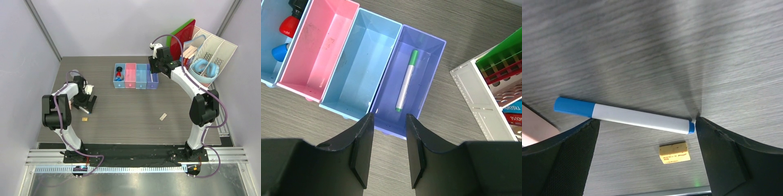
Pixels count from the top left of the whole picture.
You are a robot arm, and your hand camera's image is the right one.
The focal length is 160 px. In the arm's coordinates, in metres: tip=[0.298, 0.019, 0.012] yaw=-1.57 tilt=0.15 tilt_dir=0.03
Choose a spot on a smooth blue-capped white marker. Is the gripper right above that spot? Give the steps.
Smooth blue-capped white marker: at (636, 117)
Going straight down, the gripper lands at: (649, 118)
Offset right in the picture ≈ -0.012 m
Offset up in the picture ≈ 0.008 m
Picture right, in the arm's axes = (cos(yaw), sin(yaw)) = (cos(-1.57), sin(-1.57)) = (0.001, -1.000)
Picture up, in the arm's axes = (-sin(yaw), cos(yaw)) = (1.000, 0.001)
Move = offset right * picture right + offset up * picture up = -0.012 * (0.001, -1.000) + 0.008 * (1.000, 0.001) = (0.008, 0.012) m
Target = tip + move = (0.298, 0.019) + (0.008, 0.012) = (0.306, 0.031) m
Distance to move = sqrt(0.008^2 + 0.012^2) = 0.014 m
Lined up (within 0.02 m)? 0.014 < 0.02, so yes
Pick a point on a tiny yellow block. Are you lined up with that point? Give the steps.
Tiny yellow block: at (675, 152)
Going straight down, the gripper lands at: (649, 118)
Offset right in the picture ≈ 0.028 m
Offset up in the picture ≈ -0.046 m
Picture right, in the arm's axes = (cos(yaw), sin(yaw)) = (cos(-1.57), sin(-1.57)) = (0.001, -1.000)
Picture up, in the arm's axes = (-sin(yaw), cos(yaw)) = (1.000, 0.001)
Move = offset right * picture right + offset up * picture up = 0.028 * (0.001, -1.000) + (-0.046) * (1.000, 0.001) = (-0.046, -0.028) m
Target = tip + move = (0.298, 0.019) + (-0.046, -0.028) = (0.252, -0.009) m
Distance to move = sqrt((-0.046)^2 + (-0.028)^2) = 0.054 m
Lined up (within 0.02 m)? 0.054 >= 0.02, so no
